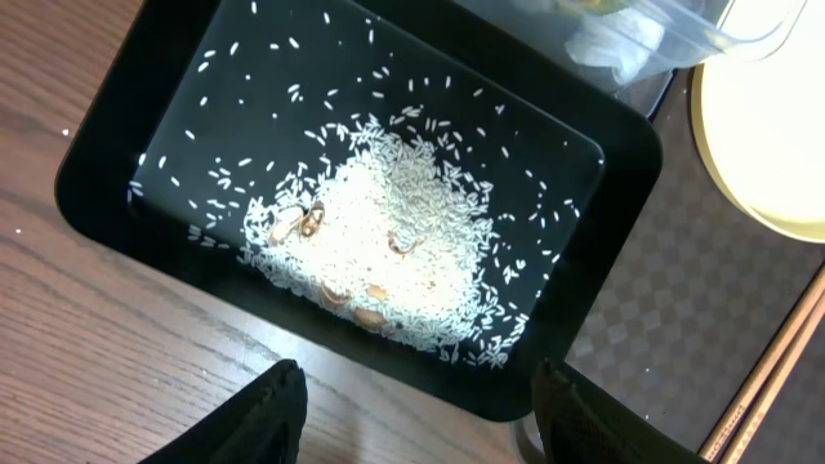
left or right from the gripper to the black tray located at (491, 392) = Right
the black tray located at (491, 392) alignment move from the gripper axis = Right 47mm; down 127mm
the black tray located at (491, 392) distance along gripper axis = 115mm
